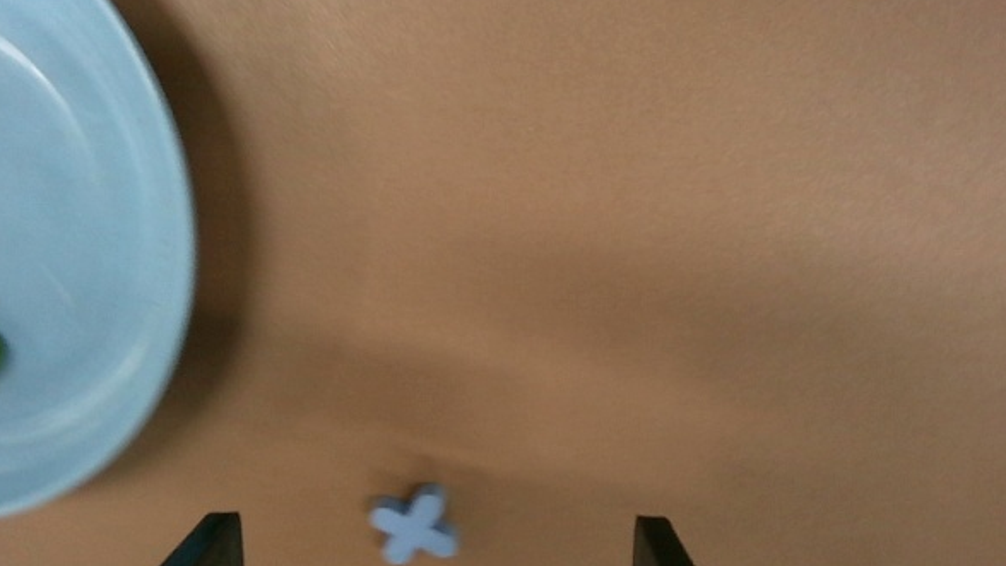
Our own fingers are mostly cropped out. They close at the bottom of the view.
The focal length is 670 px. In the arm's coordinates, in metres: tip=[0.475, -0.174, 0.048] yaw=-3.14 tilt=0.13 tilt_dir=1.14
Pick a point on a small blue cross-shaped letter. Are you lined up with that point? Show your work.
Small blue cross-shaped letter: at (418, 524)
Where the gripper would land: (457, 456)
Error right in the image ≈ -0.013 m
Error up in the image ≈ -0.021 m
Image right, in the arm's axes = (cos(yaw), sin(yaw)) = (cos(-3.14), sin(-3.14)) = (-1.000, -0.002)
Image up, in the arm's axes = (-sin(yaw), cos(yaw)) = (0.002, -1.000)
Move = error right × image right + error up × image up = -0.013 × (-1.000, -0.002) + (-0.021) × (0.002, -1.000) = (0.013, 0.021) m
New position = tip + move = (0.475, -0.174) + (0.013, 0.021) = (0.488, -0.153) m
Distance to move = √(0.013² + 0.021²) = 0.025 m
Lined up (within 0.02 m)? 0.025 ≥ 0.02, so no
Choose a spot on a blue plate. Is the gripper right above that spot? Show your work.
Blue plate: at (47, 194)
Where the gripper would land: (457, 456)
Error right in the image ≈ -0.124 m
Error up in the image ≈ 0.089 m
Image right, in the arm's axes = (cos(yaw), sin(yaw)) = (cos(-3.14), sin(-3.14)) = (-1.000, -0.002)
Image up, in the arm's axes = (-sin(yaw), cos(yaw)) = (0.002, -1.000)
Move = error right × image right + error up × image up = -0.124 × (-1.000, -0.002) + 0.089 × (0.002, -1.000) = (0.124, -0.089) m
New position = tip + move = (0.475, -0.174) + (0.124, -0.089) = (0.599, -0.263) m
Distance to move = √(0.124² + (-0.089)²) = 0.153 m
Lined up (within 0.02 m)? 0.153 ≥ 0.02, so no
